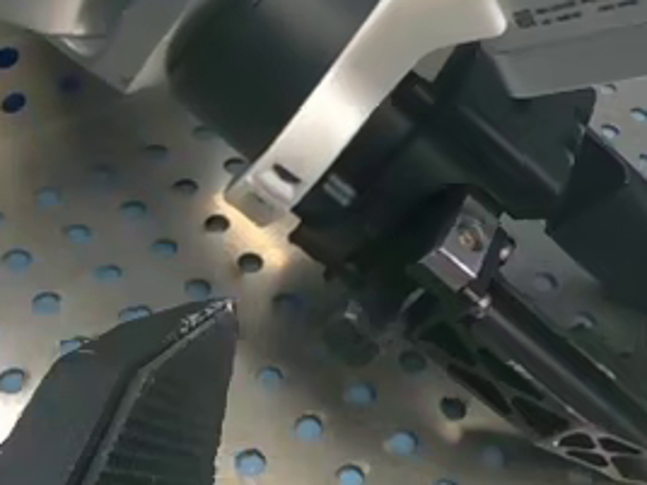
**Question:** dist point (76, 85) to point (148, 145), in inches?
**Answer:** 1.0

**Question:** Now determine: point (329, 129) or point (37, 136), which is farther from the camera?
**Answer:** point (37, 136)

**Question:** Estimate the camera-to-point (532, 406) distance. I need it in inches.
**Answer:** 7.9

